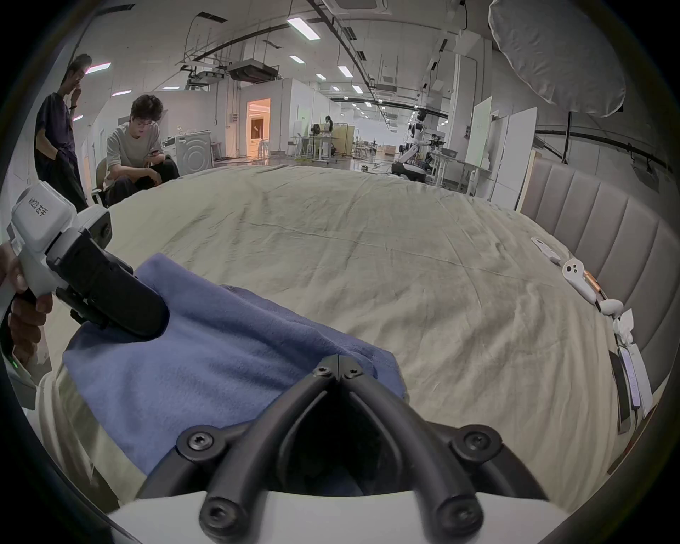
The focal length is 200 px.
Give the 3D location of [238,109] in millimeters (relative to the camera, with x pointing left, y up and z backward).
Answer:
(3618, 5808, -5007)

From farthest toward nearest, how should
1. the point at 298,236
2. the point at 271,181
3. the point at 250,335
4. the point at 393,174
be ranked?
the point at 393,174, the point at 271,181, the point at 298,236, the point at 250,335

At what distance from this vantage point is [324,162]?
4.89 meters

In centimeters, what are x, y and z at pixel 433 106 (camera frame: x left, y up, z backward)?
(-301.0, 534.8, -455.1)

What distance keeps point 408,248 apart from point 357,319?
187mm

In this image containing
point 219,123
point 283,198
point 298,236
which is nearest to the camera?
point 298,236

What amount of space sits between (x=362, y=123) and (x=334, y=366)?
738.8 centimetres

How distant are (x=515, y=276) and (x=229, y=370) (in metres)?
0.47

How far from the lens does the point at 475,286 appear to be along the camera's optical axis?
259 mm

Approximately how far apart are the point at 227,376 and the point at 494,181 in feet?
12.65

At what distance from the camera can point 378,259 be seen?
290 millimetres

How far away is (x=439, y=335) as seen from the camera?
0.19 meters

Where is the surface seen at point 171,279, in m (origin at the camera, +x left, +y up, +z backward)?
(0.169, -0.008, -0.156)

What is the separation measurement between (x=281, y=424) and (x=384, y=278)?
21.9cm

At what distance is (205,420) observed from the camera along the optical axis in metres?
0.09

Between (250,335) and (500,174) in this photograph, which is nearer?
(250,335)

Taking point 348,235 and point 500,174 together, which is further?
point 500,174

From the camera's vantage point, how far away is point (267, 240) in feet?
1.00

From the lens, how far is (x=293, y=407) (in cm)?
6.2

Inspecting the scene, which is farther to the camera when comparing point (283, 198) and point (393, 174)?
point (393, 174)

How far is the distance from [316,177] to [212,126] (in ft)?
25.09

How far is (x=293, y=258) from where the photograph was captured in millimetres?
272

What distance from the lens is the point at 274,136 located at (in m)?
5.56
